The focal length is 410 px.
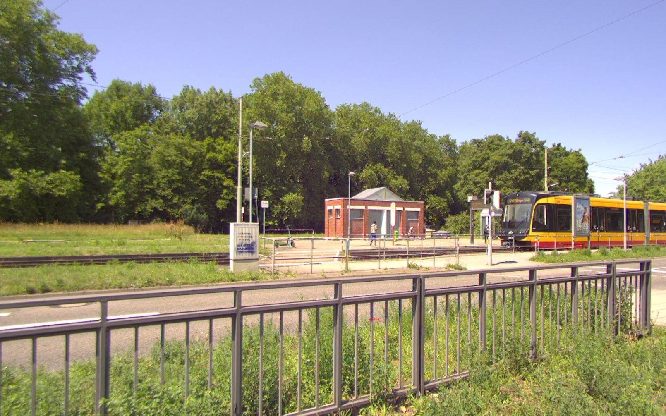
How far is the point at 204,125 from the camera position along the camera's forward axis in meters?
58.1

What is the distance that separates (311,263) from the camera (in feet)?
46.0

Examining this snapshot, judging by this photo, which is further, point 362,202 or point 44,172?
point 44,172

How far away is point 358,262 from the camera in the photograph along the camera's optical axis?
565 inches

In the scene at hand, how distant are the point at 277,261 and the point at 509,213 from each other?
17009 mm

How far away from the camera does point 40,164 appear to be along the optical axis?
3876 cm

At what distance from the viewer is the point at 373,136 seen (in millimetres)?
70534

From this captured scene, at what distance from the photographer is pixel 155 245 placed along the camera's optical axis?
18566 millimetres

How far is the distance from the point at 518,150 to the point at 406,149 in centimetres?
1846

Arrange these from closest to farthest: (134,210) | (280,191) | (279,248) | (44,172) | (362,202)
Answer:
1. (279,248)
2. (362,202)
3. (44,172)
4. (280,191)
5. (134,210)

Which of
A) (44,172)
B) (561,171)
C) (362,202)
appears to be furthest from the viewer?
(561,171)

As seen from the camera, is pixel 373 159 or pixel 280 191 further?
pixel 373 159

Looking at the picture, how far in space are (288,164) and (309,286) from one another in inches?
2162

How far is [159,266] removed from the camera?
11.0 metres

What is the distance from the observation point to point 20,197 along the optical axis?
1386 inches

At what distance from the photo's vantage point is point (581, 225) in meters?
20.4

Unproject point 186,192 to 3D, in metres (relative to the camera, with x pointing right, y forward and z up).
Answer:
(-17.58, 49.15, 1.78)

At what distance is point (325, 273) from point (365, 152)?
63.7 metres

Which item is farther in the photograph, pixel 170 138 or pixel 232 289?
pixel 170 138

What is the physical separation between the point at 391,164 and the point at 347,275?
6116cm

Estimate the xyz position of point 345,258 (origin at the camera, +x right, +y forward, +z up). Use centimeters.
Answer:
(47, 1550, -187)

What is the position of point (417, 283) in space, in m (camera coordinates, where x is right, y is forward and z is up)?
(2.21, 10.57, -1.90)

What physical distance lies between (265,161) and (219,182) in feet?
21.6
